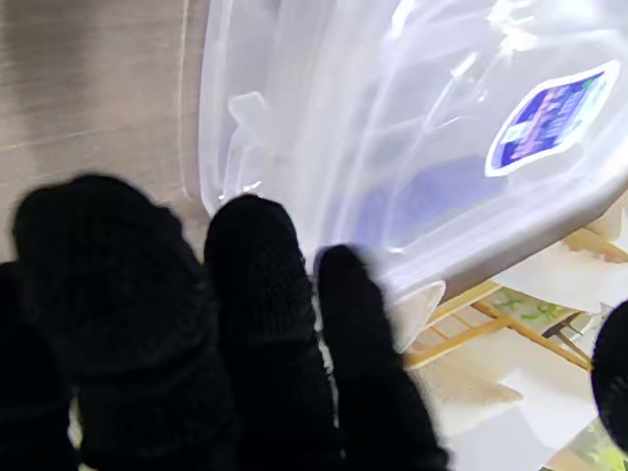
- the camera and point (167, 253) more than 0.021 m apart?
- Yes.
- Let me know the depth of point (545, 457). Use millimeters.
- 545 mm.
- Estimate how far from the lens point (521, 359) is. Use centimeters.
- 64.4 cm.
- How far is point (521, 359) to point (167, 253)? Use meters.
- 0.658 m.
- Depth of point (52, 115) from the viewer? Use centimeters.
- 16.6 cm.
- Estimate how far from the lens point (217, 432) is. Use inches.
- 2.3 in.
